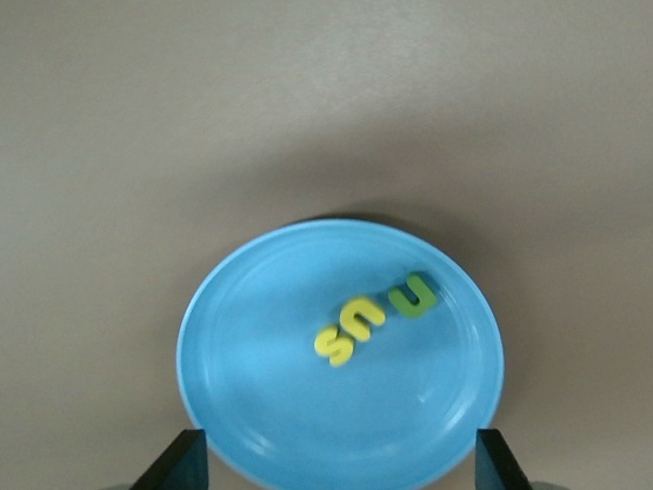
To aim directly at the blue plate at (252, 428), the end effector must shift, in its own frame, down.
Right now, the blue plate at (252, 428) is 15.9 cm from the gripper tips.
